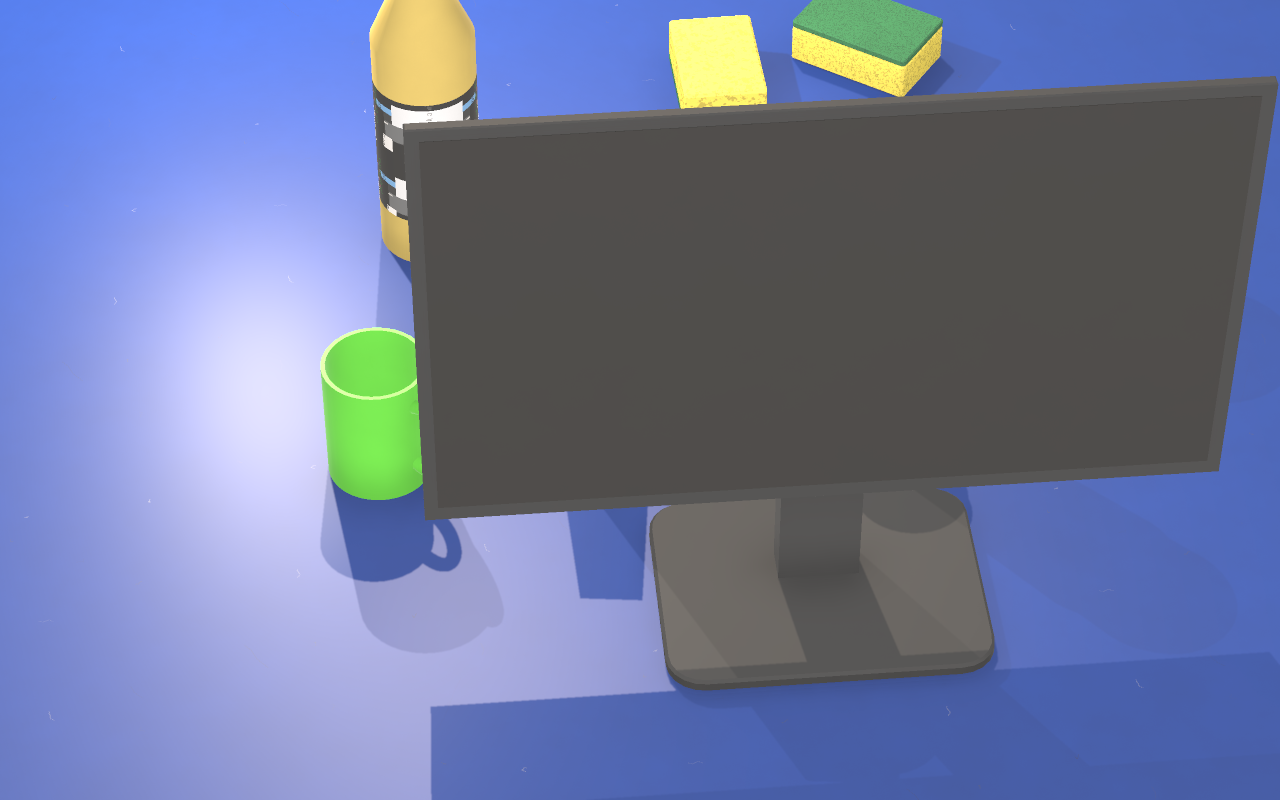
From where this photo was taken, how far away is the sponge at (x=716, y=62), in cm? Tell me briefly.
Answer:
It's roughly 280 cm from the lens.
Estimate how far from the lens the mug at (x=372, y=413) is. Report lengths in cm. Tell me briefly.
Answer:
Around 244 cm.
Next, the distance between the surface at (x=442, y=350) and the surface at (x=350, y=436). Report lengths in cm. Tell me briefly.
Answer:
Approximately 23 cm.
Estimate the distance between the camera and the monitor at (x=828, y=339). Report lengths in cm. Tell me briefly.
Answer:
Depth: 227 cm.
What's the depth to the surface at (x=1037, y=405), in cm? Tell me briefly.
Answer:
232 cm or so.
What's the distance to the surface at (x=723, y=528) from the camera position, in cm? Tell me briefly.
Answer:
That's 246 cm.
